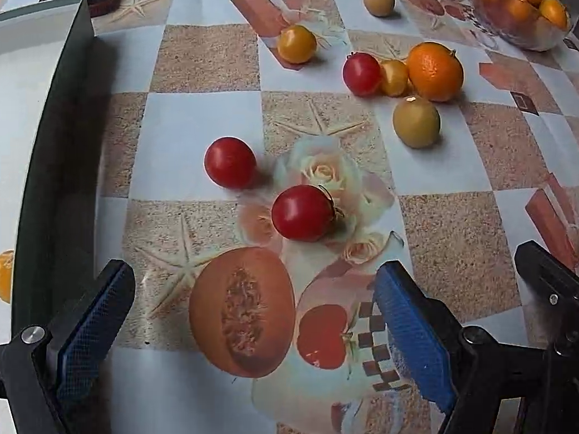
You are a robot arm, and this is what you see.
Which of the small orange fruit seen at (x=434, y=67) or the red tomato seen at (x=230, y=163) does not have the other one to its right, from the camera's view?
(A) the small orange fruit
(B) the red tomato
A
A curtain drawn sideways across the camera's view hides the small orange fruit seen at (x=434, y=67) sooner than the red tomato seen at (x=230, y=163). Was it drawn from the right or left?
(A) right
(B) left
A
